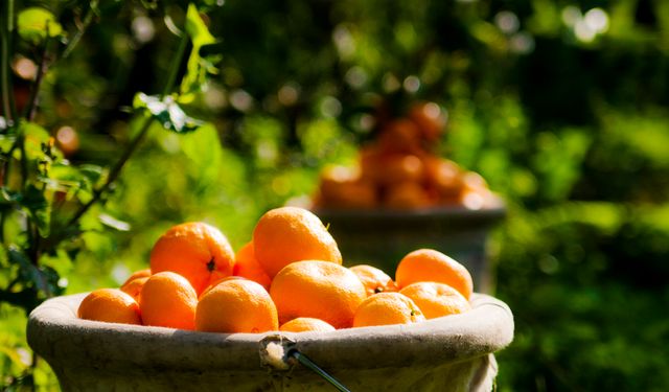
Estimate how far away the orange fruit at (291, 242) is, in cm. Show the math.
Opposite edges: (254, 256), (335, 240)
Physical size ≈ 6.7 cm
Apparent size = √((335 − 254)² + (256 − 240)²) = 83 px
Focal length ≈ 1940 px
Depth = focal length × physical size / apparent size = 1940 × 6.7 / 83 = 156.6 cm
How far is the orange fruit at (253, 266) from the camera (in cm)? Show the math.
Opposite edges: (245, 244), (268, 290)
Physical size ≈ 4.3 cm
Apparent size = √((268 − 245)² + (290 − 244)²) = 51 px
Depth = focal length × physical size / apparent size = 1940 × 4.3 / 51 = 163.6 cm
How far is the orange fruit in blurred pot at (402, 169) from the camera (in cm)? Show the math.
Opposite edges: (380, 171), (424, 169)
Physical size ≈ 7.1 cm
Apparent size = √((424 − 380)² + (171 − 169)²) = 44 px
Depth = focal length × physical size / apparent size = 1940 × 7.1 / 44 = 313.0 cm
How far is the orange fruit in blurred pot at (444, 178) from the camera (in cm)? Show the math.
Opposite edges: (444, 158), (444, 204)
Physical size ≈ 7.3 cm
Apparent size = 204 − 158 = 46 px
Depth = focal length × physical size / apparent size = 1940 × 7.3 / 46 = 307.9 cm
